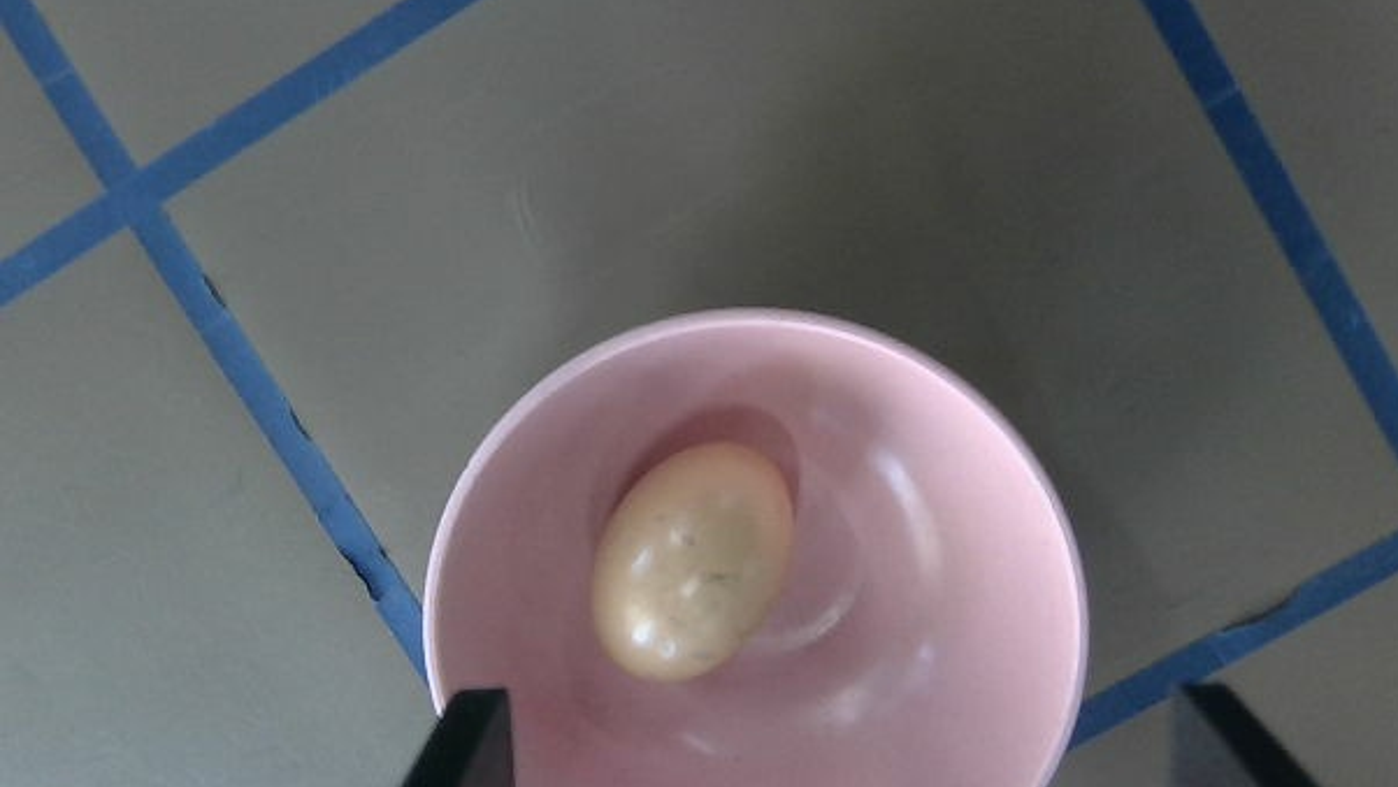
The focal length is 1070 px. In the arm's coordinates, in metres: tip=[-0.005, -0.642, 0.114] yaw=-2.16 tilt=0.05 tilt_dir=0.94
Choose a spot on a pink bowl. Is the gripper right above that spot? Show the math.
Pink bowl: pixel (953, 460)
Spot straight below the gripper: (819, 517)
Offset right in the picture ≈ 0.029 m
Offset up in the picture ≈ 0.019 m
Picture right, in the arm's axes = (cos(yaw), sin(yaw)) = (cos(-2.16), sin(-2.16)) = (-0.556, -0.831)
Picture up, in the arm's axes = (-sin(yaw), cos(yaw)) = (0.831, -0.556)
Move = offset right * picture right + offset up * picture up = 0.029 * (-0.556, -0.831) + 0.019 * (0.831, -0.556) = (0.000, -0.035) m
Target = tip + move = (-0.005, -0.642) + (0.000, -0.035) = (-0.005, -0.677) m
Length of the move = sqrt(0.000^2 + (-0.035)^2) = 0.035 m
Lined up (within 0.02 m)? 0.035 >= 0.02, so no
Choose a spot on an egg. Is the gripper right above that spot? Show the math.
Egg: pixel (690, 560)
Spot straight below the gripper: (819, 517)
Offset right in the picture ≈ -0.030 m
Offset up in the picture ≈ -0.004 m
Picture right, in the arm's axes = (cos(yaw), sin(yaw)) = (cos(-2.16), sin(-2.16)) = (-0.556, -0.831)
Picture up, in the arm's axes = (-sin(yaw), cos(yaw)) = (0.831, -0.556)
Move = offset right * picture right + offset up * picture up = -0.030 * (-0.556, -0.831) + (-0.004) * (0.831, -0.556) = (0.013, 0.027) m
Target = tip + move = (-0.005, -0.642) + (0.013, 0.027) = (0.008, -0.615) m
Length of the move = sqrt(0.013^2 + 0.027^2) = 0.030 m
Lined up (within 0.02 m)? 0.030 >= 0.02, so no
